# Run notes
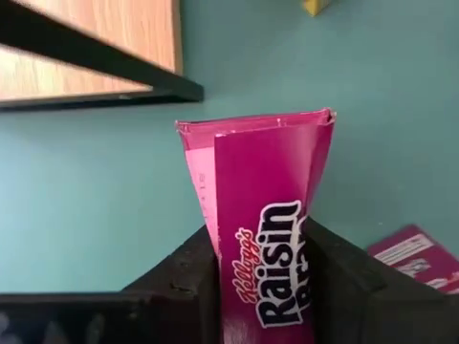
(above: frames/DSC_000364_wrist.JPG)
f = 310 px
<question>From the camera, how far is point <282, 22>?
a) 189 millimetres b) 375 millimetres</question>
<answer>a</answer>
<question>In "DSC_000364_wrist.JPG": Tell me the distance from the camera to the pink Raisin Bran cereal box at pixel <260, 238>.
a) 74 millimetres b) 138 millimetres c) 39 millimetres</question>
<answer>a</answer>
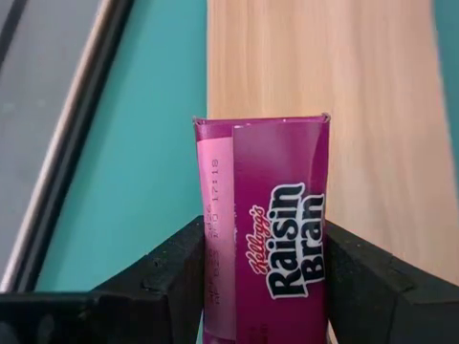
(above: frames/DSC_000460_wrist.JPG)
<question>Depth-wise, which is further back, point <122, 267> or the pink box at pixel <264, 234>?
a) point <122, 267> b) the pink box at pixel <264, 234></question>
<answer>a</answer>
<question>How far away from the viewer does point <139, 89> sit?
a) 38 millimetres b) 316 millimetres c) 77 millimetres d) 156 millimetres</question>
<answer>b</answer>
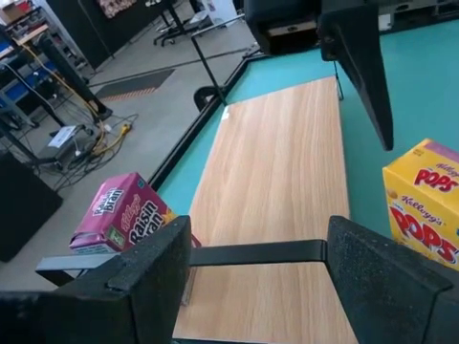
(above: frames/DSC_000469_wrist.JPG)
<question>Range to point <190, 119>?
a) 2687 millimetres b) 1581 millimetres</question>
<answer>a</answer>
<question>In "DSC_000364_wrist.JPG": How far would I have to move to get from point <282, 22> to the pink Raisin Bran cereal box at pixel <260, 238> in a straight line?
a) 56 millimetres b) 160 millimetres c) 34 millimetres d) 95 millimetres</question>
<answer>b</answer>
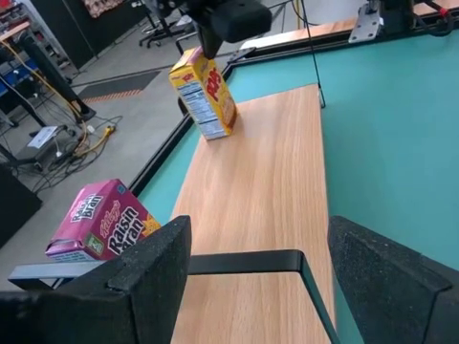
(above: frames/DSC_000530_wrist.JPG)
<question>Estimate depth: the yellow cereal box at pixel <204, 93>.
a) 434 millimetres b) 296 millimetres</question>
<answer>a</answer>
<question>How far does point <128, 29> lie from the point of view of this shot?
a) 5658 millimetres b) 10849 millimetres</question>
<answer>a</answer>
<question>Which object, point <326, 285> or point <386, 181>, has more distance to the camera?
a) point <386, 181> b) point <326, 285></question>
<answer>a</answer>
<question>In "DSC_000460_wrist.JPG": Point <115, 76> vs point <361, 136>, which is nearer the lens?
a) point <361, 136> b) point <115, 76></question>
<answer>a</answer>
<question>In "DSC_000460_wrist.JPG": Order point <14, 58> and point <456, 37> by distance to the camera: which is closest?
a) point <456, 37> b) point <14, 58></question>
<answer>a</answer>
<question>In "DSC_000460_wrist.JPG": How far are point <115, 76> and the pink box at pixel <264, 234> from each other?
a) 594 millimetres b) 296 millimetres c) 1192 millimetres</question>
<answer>b</answer>
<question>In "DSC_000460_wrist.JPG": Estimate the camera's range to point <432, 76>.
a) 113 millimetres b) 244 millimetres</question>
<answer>b</answer>
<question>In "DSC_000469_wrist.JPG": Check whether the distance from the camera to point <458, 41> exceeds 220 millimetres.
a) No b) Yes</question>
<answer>b</answer>
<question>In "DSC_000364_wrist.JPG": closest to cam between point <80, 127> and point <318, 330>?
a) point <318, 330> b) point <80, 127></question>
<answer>a</answer>
